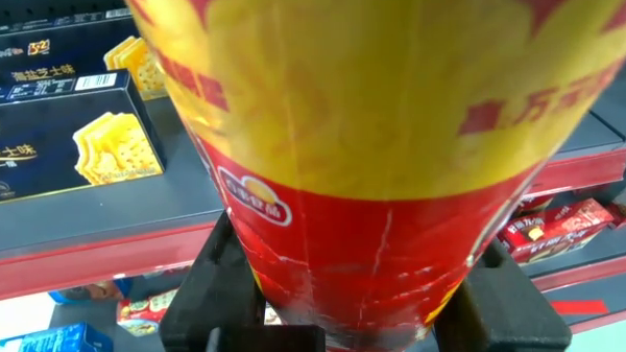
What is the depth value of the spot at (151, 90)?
approximately 0.427 m
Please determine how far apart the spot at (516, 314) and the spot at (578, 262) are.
approximately 0.861 m
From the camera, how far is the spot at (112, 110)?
approximately 0.293 m
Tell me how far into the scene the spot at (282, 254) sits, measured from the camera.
approximately 0.062 m
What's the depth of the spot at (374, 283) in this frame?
approximately 0.062 m
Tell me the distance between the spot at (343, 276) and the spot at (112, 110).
approximately 0.301 m
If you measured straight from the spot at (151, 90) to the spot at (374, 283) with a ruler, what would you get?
approximately 0.440 m
